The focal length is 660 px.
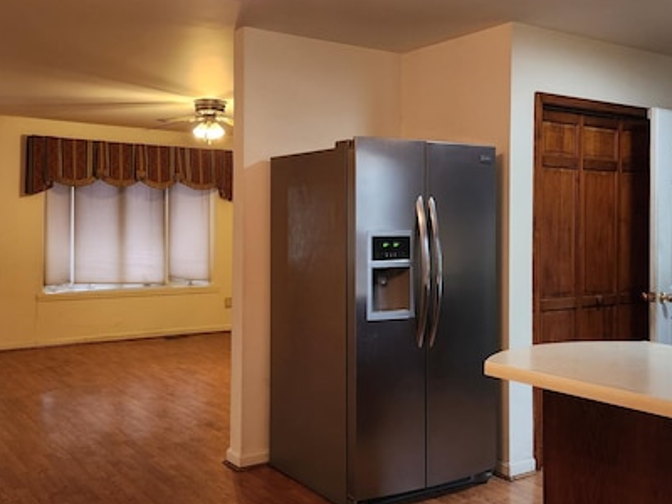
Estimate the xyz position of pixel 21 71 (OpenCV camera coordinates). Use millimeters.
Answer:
(-2209, -1267, 4344)

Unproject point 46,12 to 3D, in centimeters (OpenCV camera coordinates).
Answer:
(-146, -121, 312)

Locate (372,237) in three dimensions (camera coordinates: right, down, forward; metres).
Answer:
(0.16, -0.07, 3.07)

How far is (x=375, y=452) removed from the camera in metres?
3.11

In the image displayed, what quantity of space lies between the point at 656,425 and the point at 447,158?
171 cm

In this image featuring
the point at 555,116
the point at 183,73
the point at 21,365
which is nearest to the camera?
the point at 555,116

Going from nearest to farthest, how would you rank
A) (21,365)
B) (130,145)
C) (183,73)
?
(183,73)
(21,365)
(130,145)

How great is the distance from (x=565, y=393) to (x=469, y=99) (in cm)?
217

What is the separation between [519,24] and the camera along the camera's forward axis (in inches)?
139

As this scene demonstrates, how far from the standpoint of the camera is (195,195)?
7.63 meters

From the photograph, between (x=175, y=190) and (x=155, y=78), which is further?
(x=175, y=190)

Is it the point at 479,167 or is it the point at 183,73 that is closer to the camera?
the point at 479,167

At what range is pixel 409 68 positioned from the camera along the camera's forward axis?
13.4 feet

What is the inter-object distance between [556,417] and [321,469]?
4.86 ft

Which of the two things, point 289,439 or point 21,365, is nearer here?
point 289,439

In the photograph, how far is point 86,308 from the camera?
6860mm

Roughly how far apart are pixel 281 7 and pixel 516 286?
189 cm

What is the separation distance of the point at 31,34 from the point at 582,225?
3.32 m

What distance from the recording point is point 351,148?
3009 mm

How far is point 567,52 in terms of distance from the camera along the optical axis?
3.76 meters

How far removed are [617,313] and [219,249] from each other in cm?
481

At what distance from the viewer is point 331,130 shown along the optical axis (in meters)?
3.81

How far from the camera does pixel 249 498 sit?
10.6ft
